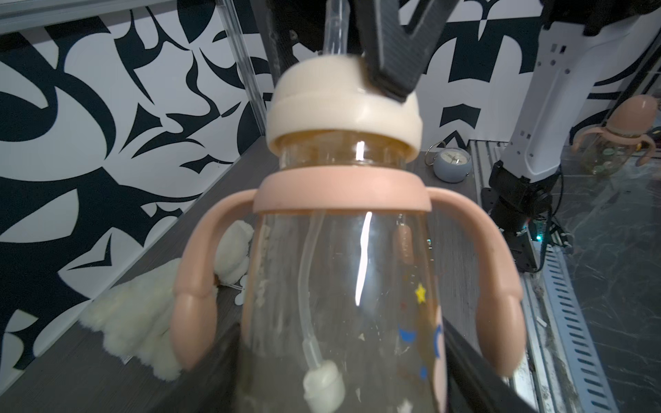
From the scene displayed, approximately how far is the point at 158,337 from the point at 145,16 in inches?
23.90

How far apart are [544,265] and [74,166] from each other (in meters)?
0.878

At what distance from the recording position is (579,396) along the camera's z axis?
0.292 meters

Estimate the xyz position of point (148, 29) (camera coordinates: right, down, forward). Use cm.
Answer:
(-42.0, -35.2, 51.1)

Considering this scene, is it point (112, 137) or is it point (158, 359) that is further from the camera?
point (112, 137)

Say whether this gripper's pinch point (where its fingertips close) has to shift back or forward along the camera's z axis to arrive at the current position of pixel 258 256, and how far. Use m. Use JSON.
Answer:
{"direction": "back", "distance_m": 0.021}

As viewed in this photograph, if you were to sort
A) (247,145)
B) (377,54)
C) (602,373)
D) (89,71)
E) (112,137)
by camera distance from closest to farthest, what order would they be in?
(377,54) → (602,373) → (89,71) → (112,137) → (247,145)

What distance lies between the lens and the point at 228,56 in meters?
0.719

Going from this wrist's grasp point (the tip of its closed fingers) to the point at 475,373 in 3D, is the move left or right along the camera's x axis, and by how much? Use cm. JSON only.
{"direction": "right", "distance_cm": 3.5}

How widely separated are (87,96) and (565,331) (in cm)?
89.1

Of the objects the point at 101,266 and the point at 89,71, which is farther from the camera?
the point at 101,266

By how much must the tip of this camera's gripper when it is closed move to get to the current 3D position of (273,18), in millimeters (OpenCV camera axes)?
(-31, -133, 17)

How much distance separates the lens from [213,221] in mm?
81

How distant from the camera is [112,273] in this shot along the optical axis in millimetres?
501

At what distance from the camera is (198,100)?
2.110 feet

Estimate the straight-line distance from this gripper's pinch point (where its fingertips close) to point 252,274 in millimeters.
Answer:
44

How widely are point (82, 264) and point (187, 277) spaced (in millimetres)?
598

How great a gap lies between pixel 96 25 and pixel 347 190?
658 millimetres

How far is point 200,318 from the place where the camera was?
0.077 metres

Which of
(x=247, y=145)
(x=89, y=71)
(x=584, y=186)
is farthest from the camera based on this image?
(x=247, y=145)

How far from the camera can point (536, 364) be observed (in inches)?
12.59

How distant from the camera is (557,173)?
354mm

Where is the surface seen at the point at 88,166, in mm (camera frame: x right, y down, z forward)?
(-481, -59, 447)

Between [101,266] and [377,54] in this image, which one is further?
[101,266]

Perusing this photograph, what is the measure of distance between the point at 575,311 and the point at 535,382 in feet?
0.448

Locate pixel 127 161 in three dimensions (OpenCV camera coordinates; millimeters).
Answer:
(-459, -77, 506)

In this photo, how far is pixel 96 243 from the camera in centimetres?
47.3
